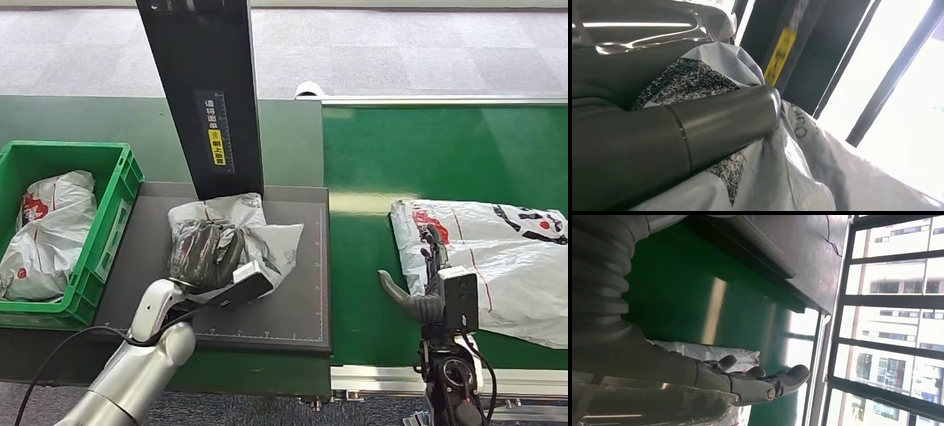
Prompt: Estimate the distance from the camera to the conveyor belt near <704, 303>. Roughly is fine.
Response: The conveyor belt near <704, 303> is at a depth of 32 cm.

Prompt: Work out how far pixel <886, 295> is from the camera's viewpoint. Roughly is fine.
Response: The depth of pixel <886, 295> is 222 cm.

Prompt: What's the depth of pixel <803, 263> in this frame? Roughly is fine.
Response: The estimated depth of pixel <803, 263> from the camera is 45 cm.

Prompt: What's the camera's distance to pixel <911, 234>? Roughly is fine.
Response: From where the picture was taken, pixel <911, 234> is about 210 cm away.

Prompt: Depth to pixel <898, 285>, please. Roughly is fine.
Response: The range from the camera to pixel <898, 285> is 216 cm.

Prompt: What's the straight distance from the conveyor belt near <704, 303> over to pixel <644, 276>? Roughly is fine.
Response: Measured in 3D, the distance from the conveyor belt near <704, 303> to pixel <644, 276> is 10 cm.

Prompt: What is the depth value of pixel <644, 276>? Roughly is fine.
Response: From the lens, pixel <644, 276> is about 25 cm away.

